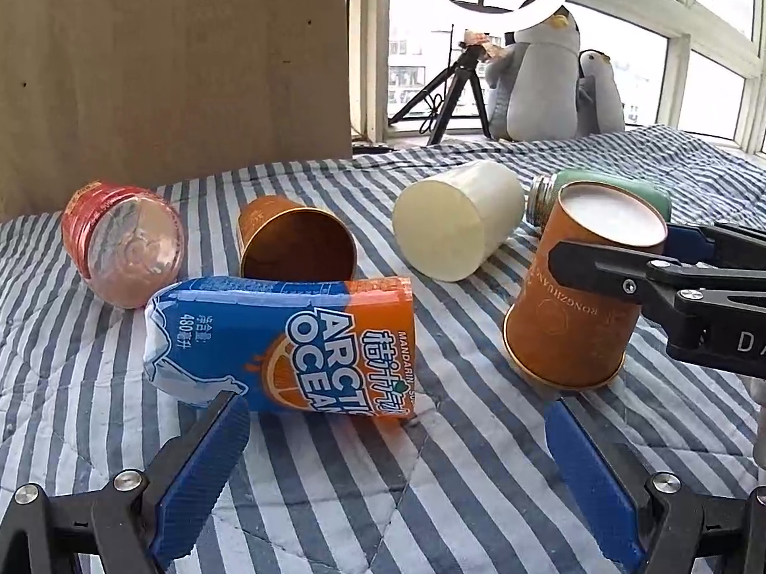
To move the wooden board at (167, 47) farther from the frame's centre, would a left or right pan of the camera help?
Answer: right
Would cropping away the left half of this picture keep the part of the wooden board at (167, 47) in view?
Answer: no
